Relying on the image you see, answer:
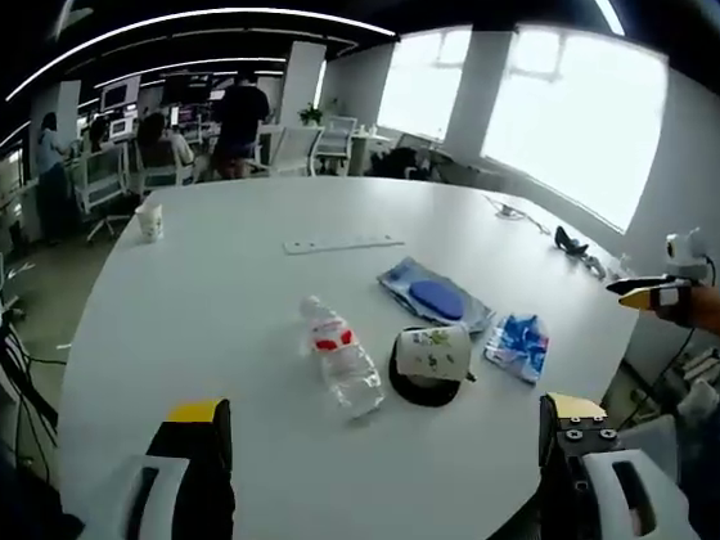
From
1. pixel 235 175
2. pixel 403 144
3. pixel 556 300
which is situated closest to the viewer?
pixel 556 300

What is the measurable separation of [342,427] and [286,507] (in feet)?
0.375

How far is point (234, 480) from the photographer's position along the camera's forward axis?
0.615 feet

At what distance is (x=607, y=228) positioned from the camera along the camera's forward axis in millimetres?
1458

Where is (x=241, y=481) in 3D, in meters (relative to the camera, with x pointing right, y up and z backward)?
(-0.123, -0.205, -0.189)

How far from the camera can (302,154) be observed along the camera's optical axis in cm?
215.7

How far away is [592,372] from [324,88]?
736.8cm

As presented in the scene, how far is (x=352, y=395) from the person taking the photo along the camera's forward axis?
0.929 ft

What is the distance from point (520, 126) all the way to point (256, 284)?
2796 mm

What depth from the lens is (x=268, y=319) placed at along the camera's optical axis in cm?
38.8

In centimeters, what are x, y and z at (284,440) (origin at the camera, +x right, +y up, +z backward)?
(-8.3, -17.9, -24.1)

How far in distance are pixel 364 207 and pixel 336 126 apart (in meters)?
2.703

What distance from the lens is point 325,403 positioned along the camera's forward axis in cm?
28.9

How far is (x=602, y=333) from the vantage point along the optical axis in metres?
0.479

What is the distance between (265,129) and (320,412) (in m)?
3.297

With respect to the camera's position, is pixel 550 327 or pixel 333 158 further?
pixel 333 158

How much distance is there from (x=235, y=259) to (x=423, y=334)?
0.391 m

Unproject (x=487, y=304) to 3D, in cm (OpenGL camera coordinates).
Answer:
(26.2, -6.8, -51.1)

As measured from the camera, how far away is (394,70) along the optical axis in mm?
3618

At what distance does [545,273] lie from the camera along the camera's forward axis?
699 mm

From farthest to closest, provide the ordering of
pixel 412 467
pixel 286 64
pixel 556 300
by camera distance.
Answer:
pixel 286 64, pixel 556 300, pixel 412 467

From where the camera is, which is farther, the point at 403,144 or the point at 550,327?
the point at 403,144
